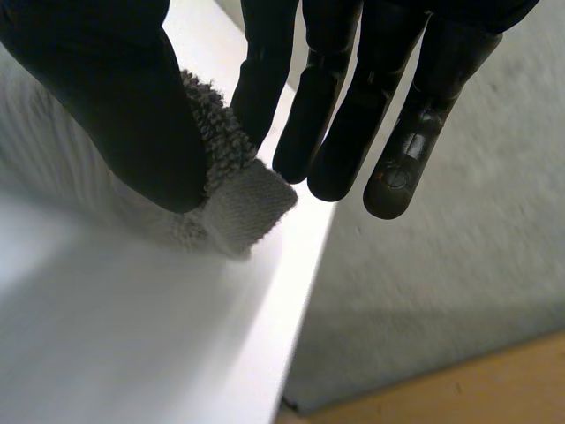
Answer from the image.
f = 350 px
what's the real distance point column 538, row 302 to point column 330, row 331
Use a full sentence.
Taking depth into account, point column 538, row 302 and point column 330, row 331 are 45.1 centimetres apart.

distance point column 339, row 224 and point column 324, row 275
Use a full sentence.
distance from point column 339, row 224 to point column 324, row 275 is roughly 14.2 centimetres

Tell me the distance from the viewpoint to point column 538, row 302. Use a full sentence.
Point column 538, row 302 has a depth from the camera of 68.7 centimetres.

